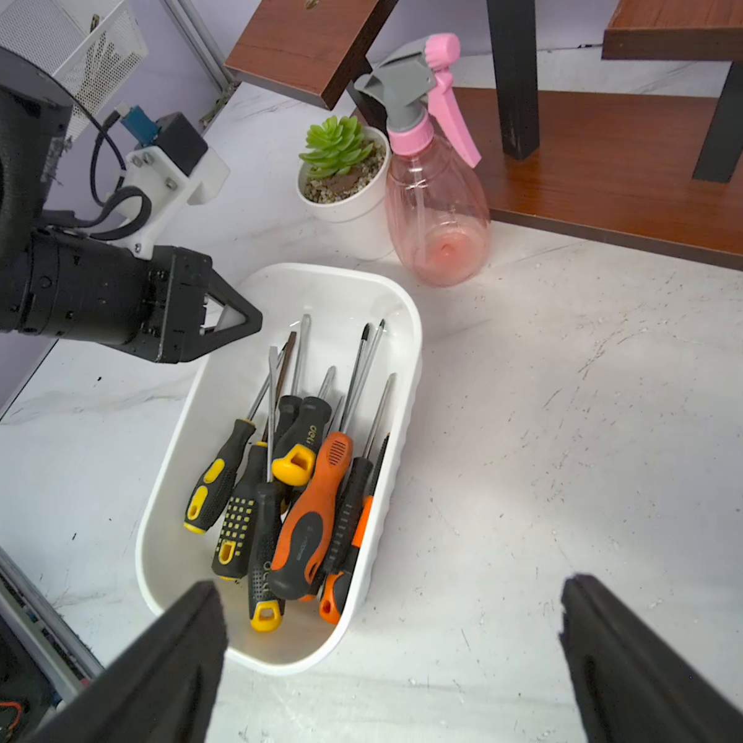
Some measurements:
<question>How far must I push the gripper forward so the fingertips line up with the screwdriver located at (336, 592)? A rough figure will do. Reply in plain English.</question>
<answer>The remaining forward travel before the fingers are even with the screwdriver located at (336, 592) is 11 cm.</answer>
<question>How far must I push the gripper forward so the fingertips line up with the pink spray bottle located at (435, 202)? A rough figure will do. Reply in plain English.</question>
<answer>The remaining forward travel before the fingers are even with the pink spray bottle located at (435, 202) is 28 cm.</answer>
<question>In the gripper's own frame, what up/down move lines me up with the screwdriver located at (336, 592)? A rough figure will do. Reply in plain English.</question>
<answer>For the arm to point straight at the screwdriver located at (336, 592), its up/down shift in the end effector's frame is 15 cm down.</answer>
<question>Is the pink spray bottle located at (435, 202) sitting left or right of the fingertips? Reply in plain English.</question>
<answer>To line up with the pink spray bottle located at (435, 202), the gripper must shift right.</answer>
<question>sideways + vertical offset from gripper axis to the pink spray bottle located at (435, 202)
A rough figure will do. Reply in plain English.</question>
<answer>The in-plane displacement from the gripper axis to the pink spray bottle located at (435, 202) amounts to 3 cm right and 5 cm up.</answer>
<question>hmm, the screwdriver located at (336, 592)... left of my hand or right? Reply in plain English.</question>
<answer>The side of the gripper that the screwdriver located at (336, 592) is on is the left.</answer>
